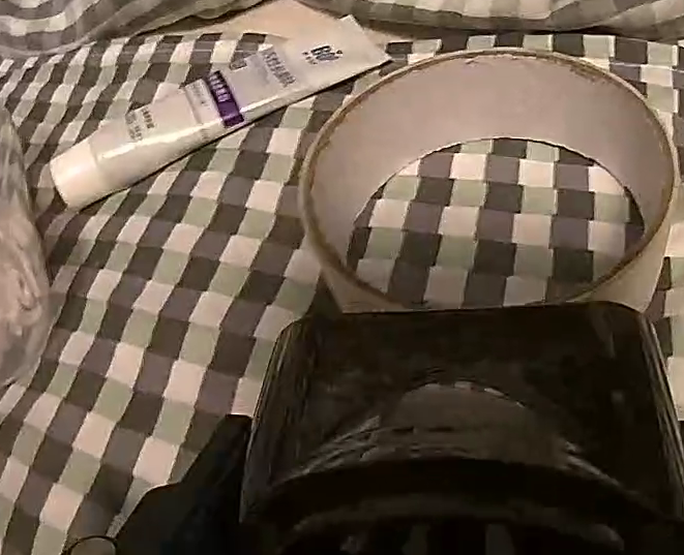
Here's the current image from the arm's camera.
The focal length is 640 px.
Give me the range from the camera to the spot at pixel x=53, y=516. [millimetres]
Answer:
~136 mm
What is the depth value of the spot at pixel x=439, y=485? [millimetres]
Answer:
~73 mm
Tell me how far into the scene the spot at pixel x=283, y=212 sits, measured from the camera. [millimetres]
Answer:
~178 mm
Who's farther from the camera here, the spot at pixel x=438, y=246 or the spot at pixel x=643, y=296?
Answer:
The spot at pixel x=438, y=246
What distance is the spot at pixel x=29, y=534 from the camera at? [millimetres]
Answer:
~134 mm
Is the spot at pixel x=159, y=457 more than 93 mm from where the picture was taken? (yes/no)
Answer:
Yes
